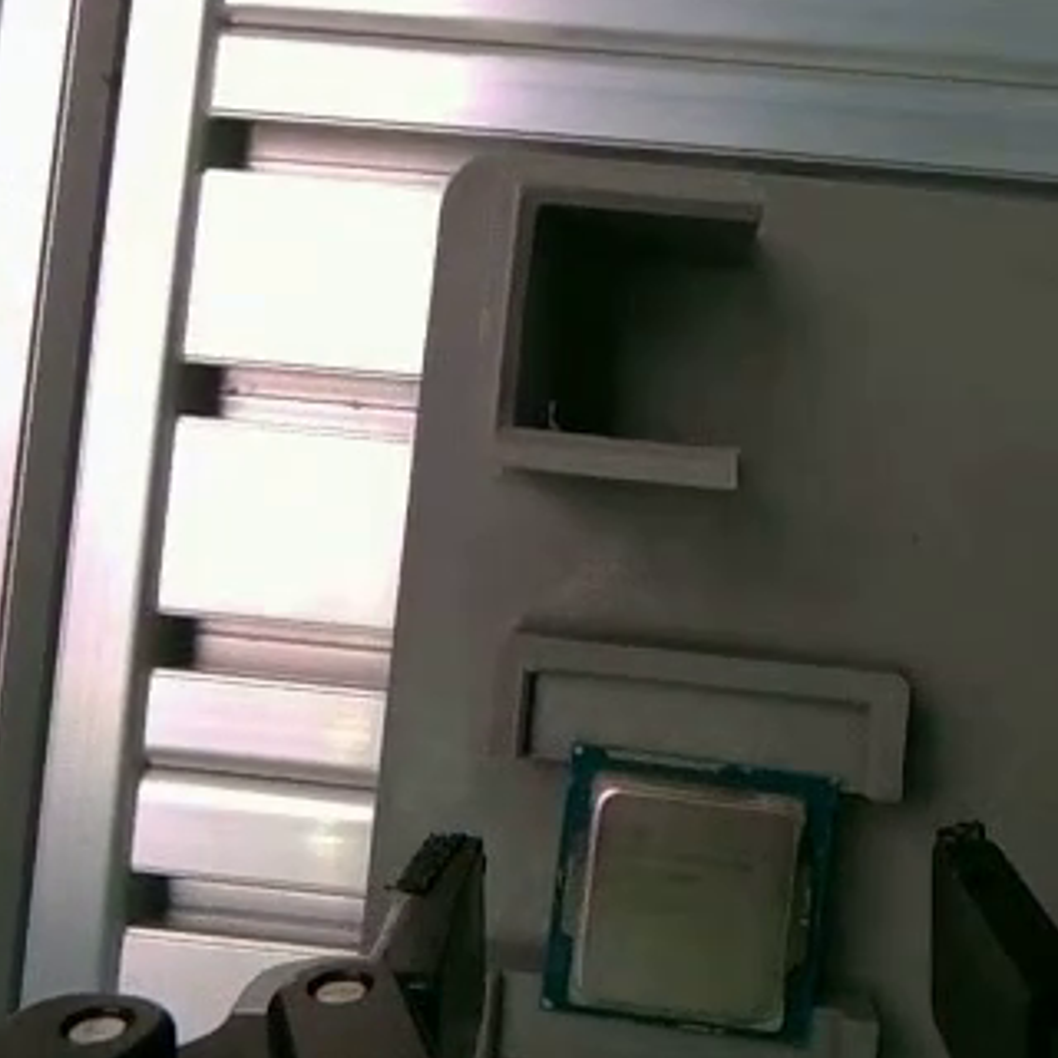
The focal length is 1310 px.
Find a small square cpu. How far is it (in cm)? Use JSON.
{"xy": [689, 884], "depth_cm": 17.9}
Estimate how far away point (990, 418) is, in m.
0.196
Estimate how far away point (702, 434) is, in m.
0.198
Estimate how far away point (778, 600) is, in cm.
19.5
